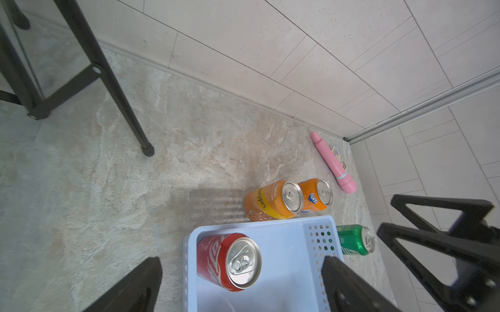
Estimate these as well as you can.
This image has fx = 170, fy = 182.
From the fingertips, the nearer of the light-blue perforated plastic basket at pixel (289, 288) and the red Coca-Cola can at pixel (228, 254) is the red Coca-Cola can.
From where the picture was taken, the green can at pixel (356, 237) is about 384 mm away.
Aligning the TCP with the green can at pixel (356, 237) requires a shift to the right.
